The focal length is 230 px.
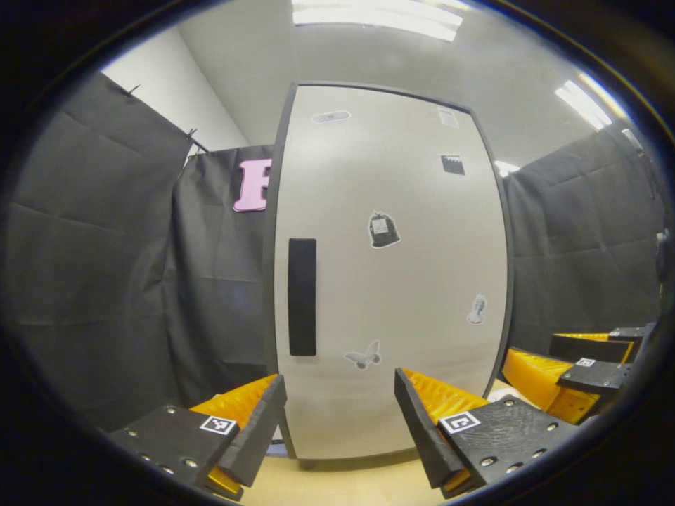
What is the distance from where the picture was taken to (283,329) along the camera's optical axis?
21.6 centimetres

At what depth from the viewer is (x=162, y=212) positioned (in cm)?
69.0

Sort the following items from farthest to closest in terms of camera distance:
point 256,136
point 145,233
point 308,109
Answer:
point 256,136
point 145,233
point 308,109

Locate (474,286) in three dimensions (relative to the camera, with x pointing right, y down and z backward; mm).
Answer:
(169, 46, -235)

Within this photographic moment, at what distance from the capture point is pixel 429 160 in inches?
9.98

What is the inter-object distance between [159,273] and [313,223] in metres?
0.785

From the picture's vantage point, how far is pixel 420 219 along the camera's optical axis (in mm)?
241

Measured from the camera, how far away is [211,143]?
1.336 m

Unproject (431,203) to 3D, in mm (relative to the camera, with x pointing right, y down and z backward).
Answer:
(113, -68, -244)

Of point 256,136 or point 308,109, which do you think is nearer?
point 308,109

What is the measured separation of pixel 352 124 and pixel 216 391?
1.028 metres

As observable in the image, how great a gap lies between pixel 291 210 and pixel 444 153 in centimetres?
22.9

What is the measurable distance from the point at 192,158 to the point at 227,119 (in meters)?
1.124

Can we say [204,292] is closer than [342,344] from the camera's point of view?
No

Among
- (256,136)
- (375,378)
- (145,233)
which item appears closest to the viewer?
(375,378)

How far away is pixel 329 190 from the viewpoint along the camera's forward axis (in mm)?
238

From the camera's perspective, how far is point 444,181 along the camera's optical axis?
0.822ft

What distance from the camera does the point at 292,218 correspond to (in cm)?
23.2

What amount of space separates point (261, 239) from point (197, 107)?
139.1 cm

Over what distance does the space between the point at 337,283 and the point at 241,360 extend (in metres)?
0.692

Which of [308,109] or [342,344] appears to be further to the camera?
[308,109]

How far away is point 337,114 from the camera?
25.6 centimetres

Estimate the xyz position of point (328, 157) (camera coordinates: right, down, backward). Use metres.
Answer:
(-0.011, -0.130, -0.244)
